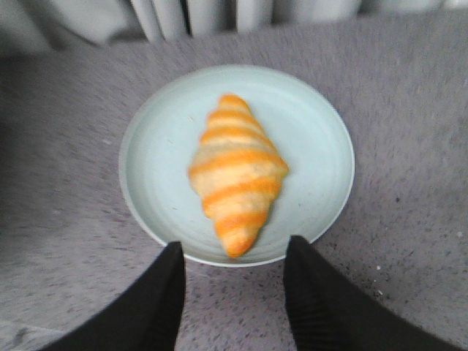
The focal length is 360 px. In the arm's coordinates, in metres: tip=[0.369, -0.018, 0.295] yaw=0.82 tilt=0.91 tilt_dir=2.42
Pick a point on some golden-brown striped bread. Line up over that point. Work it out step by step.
Golden-brown striped bread: pixel (238, 170)
Going straight down, the gripper lands at: (247, 335)
Gap right in the picture ≈ -0.002 m
Gap up in the picture ≈ 0.115 m
Picture right, in the arm's axes = (cos(yaw), sin(yaw)) = (cos(0.82), sin(0.82)) = (0.682, 0.731)
Picture up, in the arm's axes = (-sin(yaw), cos(yaw)) = (-0.731, 0.682)
Move = gap right × picture right + gap up × picture up = -0.002 × (0.682, 0.731) + 0.115 × (-0.731, 0.682) = (-0.085, 0.077) m
Goal = tip + move = (0.369, -0.018) + (-0.085, 0.077) = (0.284, 0.059) m
Length of the move = √((-0.085)² + 0.077²) = 0.115 m
Lined up before the move (within 0.02 m)? 0.115 ≥ 0.02, so no
